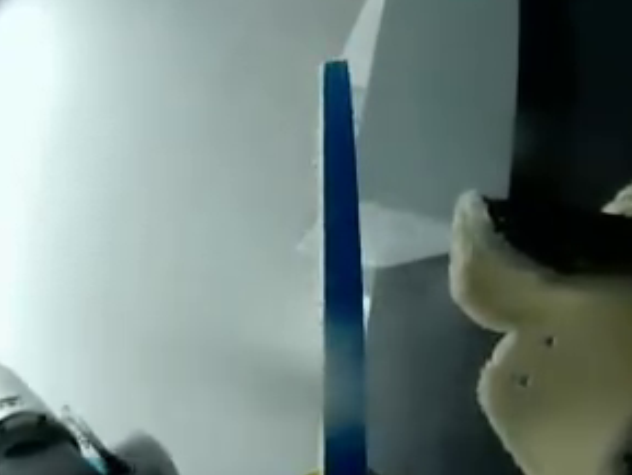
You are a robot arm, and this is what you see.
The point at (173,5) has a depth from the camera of one hundred sixty-six centimetres.
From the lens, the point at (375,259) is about sixty-four centimetres away.
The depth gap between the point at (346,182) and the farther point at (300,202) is one hundred fifty centimetres.
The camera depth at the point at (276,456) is one hundred forty-eight centimetres.
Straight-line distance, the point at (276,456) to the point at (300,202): eighty-nine centimetres.
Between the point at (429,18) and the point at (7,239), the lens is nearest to the point at (429,18).
